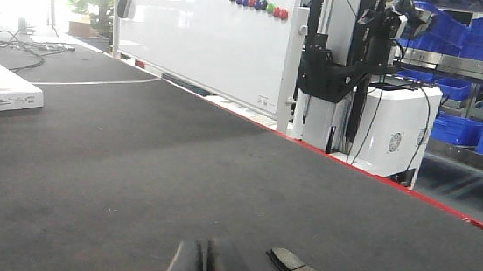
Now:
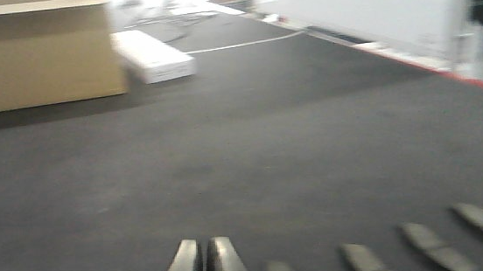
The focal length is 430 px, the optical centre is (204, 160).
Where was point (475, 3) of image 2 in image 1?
[299, 75]
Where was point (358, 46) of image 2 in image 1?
[207, 98]
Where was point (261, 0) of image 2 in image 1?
[122, 42]
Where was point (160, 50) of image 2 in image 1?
[5, 77]
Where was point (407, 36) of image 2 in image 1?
[247, 95]
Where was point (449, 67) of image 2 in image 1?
[278, 127]
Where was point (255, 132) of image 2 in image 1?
[102, 173]
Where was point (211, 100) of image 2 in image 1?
[59, 137]
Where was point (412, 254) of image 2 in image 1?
out of view
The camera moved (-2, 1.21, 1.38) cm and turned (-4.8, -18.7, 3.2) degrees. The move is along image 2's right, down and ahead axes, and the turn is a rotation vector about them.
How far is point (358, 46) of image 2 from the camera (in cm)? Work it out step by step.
Match in image 1: (207, 98)
Lens distortion: small
With the camera's turn undone = (207, 98) rotated by (4.8, 18.7, -3.2) degrees = (349, 51)
Shift in x = 349 − 358 = -9 px, too small to triangulate
Depth by eye ≈ 140.3 cm
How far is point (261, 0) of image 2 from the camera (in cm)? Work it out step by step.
Match in image 1: (122, 42)
Lens distortion: small
With the camera's turn undone = (122, 42) rotated by (4.8, 18.7, -3.2) degrees = (256, 4)
Shift in x = 256 − 261 = -5 px, too small to triangulate
Depth by eye ≈ 207.3 cm
